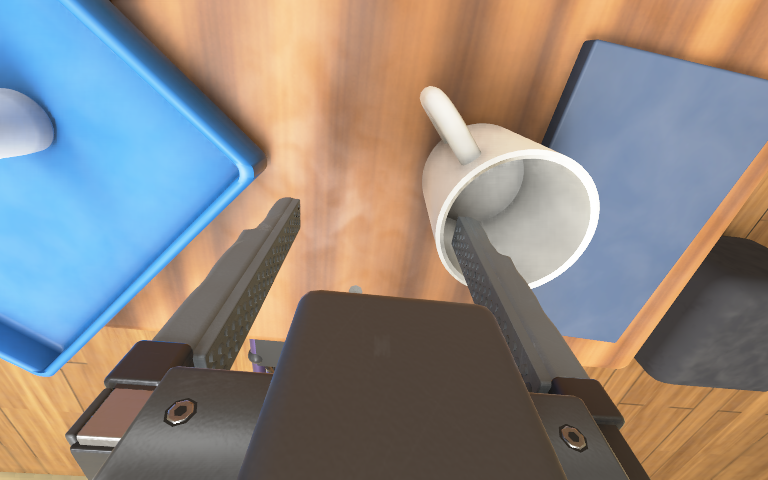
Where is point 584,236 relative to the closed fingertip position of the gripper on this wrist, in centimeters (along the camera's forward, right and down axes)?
(-0.6, 10.4, 0.8)

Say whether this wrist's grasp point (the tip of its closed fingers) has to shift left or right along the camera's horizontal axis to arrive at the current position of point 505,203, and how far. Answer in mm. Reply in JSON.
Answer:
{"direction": "right", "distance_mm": 93}

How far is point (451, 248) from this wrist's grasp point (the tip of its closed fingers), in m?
0.053

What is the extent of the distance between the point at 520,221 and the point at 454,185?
0.299 ft

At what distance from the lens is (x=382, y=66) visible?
0.199 m

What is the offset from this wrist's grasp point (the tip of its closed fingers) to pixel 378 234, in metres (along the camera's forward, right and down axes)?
(0.089, -0.002, 0.005)

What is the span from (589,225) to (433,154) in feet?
0.329

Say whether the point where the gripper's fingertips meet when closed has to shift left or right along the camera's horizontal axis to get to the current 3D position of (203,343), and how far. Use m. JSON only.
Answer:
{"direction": "left", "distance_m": 0.041}

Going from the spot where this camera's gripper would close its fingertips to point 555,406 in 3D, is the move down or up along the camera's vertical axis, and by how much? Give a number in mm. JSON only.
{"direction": "down", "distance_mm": 42}

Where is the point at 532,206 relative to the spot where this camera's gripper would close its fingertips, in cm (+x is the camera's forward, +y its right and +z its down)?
(4.4, 10.1, -1.3)

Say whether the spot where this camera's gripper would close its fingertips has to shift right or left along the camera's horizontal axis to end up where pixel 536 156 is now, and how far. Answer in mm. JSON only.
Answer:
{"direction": "right", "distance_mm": 70}

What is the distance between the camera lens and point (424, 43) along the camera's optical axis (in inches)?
7.62

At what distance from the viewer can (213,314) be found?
0.085 m

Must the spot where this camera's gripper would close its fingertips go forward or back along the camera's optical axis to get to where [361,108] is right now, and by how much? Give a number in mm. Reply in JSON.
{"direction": "forward", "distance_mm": 43}

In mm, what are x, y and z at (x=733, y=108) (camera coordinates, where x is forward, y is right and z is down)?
(199, 218, -82)

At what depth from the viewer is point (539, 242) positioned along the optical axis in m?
0.193

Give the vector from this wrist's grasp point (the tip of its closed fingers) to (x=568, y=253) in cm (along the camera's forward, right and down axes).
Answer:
(0.2, 10.1, 1.7)

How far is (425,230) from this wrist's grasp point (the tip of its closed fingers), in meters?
0.094

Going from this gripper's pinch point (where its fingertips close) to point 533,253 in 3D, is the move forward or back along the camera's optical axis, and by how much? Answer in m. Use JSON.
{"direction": "forward", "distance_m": 0.023}

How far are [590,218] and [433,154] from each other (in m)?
0.099
